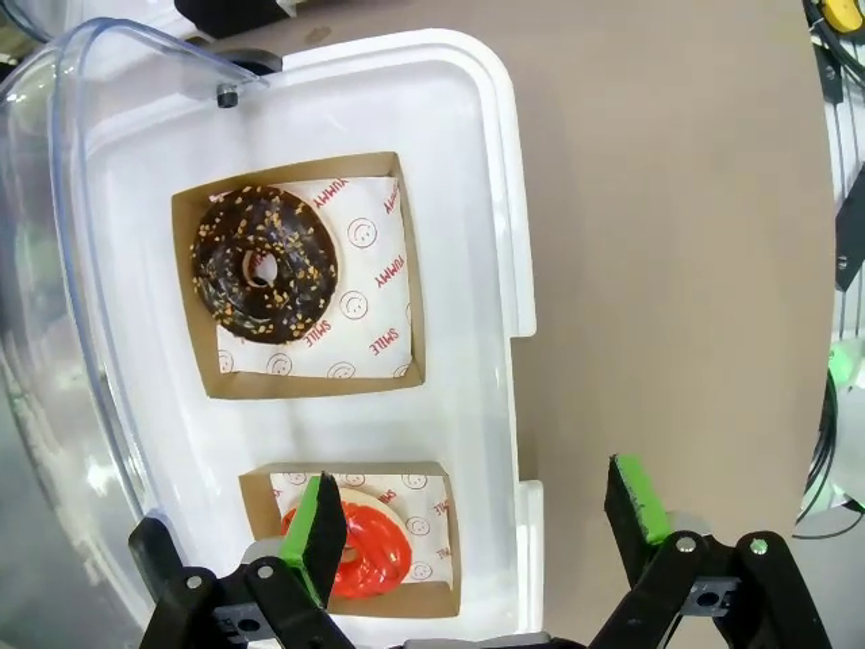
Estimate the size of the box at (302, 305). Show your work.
Physical size ≈ 13.7 cm
Edges: (285, 166), (313, 394)
Apparent size = sqrt((313 - 285)^2 + (394 - 166)^2) = 230 px
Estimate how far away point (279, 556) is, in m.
0.102
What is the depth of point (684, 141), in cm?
26.5
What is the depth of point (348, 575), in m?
0.315
